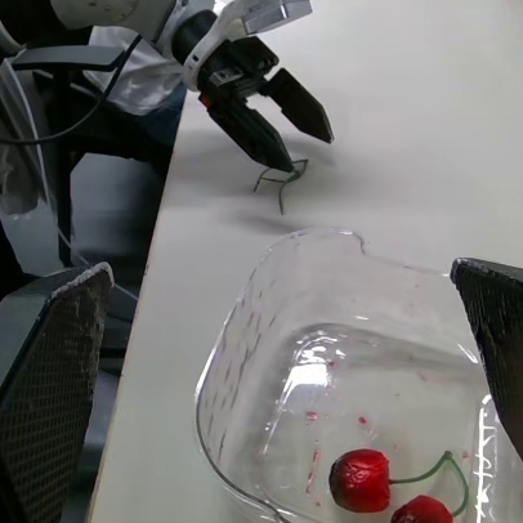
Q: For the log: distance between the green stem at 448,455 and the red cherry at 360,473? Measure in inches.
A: 2.3
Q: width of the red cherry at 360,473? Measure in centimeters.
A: 2.8
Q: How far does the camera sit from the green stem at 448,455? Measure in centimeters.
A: 26.0
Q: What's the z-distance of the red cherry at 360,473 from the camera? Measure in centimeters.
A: 23.6
